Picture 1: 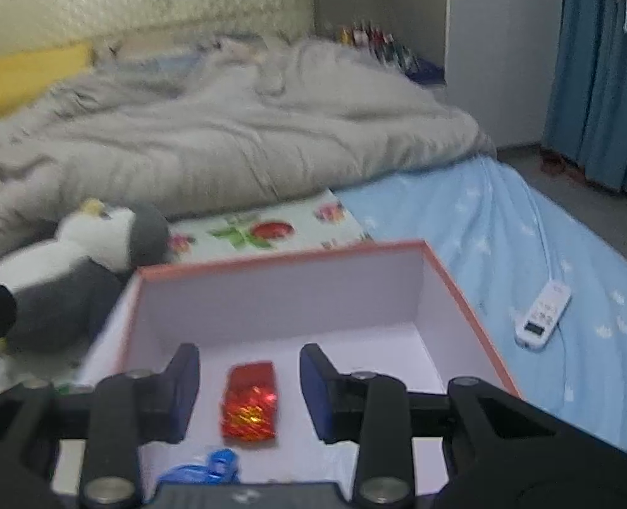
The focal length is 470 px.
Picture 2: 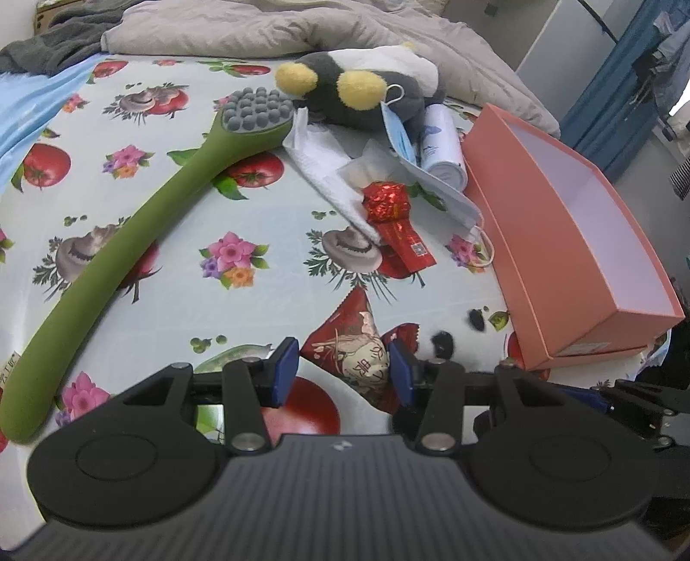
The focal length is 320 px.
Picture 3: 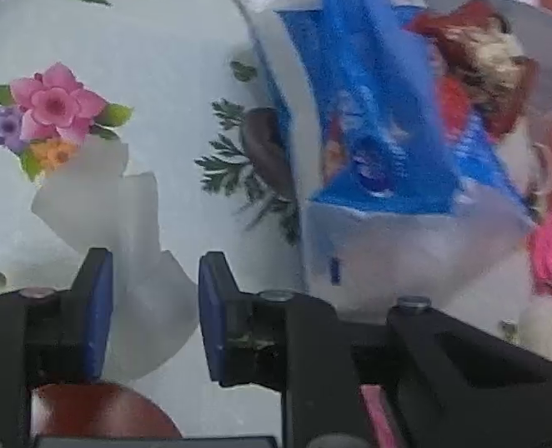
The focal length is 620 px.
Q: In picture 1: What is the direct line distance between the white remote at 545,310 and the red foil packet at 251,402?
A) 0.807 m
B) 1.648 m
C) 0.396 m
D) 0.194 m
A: C) 0.396 m
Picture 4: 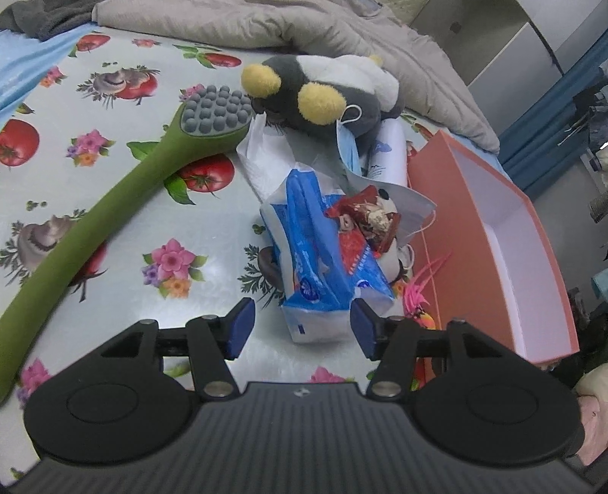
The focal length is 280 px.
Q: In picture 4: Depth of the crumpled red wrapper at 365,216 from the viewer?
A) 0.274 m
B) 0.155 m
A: A) 0.274 m
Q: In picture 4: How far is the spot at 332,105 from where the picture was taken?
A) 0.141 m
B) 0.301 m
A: B) 0.301 m
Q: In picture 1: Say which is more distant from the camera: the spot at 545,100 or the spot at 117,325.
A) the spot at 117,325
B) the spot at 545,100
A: B) the spot at 545,100
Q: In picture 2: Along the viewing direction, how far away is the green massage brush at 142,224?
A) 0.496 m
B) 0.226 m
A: B) 0.226 m
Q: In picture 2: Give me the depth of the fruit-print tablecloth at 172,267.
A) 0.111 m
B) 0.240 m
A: B) 0.240 m
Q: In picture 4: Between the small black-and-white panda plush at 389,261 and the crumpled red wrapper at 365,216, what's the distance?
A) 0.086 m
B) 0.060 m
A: B) 0.060 m
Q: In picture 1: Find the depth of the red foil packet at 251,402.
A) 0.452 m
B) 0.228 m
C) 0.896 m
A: A) 0.452 m
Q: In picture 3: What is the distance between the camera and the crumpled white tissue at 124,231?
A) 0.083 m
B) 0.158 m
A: B) 0.158 m
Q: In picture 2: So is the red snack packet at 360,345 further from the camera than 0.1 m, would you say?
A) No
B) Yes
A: B) Yes
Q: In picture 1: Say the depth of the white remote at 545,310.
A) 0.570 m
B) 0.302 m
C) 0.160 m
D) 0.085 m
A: A) 0.570 m
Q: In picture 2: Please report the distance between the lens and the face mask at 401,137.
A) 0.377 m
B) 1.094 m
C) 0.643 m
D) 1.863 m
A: A) 0.377 m
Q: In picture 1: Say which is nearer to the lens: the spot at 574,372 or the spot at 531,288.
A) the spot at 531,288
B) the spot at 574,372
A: B) the spot at 574,372
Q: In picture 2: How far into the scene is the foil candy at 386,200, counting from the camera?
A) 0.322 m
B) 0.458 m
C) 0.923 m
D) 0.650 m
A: A) 0.322 m
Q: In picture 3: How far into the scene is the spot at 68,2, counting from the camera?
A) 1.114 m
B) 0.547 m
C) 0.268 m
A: C) 0.268 m
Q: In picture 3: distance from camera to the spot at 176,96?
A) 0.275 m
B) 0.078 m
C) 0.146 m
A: A) 0.275 m
